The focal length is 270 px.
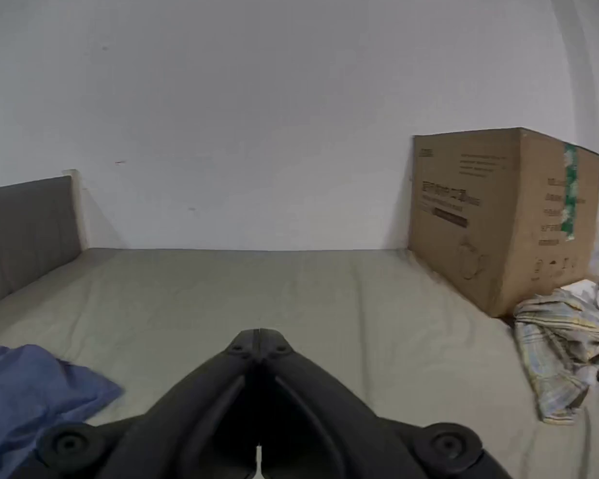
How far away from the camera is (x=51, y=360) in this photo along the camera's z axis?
1.085ft

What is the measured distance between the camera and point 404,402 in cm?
39.8

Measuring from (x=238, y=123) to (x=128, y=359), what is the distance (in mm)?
891

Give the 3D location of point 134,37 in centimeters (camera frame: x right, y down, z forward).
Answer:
(-67.5, -85.9, 80.0)

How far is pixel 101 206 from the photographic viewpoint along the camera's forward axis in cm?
100.7

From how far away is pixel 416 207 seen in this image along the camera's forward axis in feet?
3.63

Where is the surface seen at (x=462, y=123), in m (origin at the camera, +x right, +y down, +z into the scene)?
(0.781, -0.515, 1.074)

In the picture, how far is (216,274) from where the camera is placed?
2.882ft

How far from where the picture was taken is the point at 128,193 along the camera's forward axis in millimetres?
1007

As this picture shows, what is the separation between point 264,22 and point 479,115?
42.00 inches

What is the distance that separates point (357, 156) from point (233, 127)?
514mm

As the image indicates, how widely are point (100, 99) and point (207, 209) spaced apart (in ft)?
2.30

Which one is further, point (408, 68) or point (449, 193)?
point (408, 68)

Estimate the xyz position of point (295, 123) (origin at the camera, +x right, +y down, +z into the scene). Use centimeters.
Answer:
(-0.9, -45.1, 100.9)

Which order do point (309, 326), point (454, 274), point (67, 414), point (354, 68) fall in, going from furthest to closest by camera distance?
point (354, 68) > point (454, 274) > point (309, 326) > point (67, 414)

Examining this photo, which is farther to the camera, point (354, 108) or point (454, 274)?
point (354, 108)

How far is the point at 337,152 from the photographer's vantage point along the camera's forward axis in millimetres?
1061

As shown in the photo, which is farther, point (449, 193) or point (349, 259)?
point (349, 259)

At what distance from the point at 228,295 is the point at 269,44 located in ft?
3.10

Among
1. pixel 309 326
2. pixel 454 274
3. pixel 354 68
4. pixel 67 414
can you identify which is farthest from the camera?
pixel 354 68

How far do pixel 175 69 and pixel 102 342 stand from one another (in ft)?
3.31

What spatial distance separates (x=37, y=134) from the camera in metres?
0.84

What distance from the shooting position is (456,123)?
1071 mm
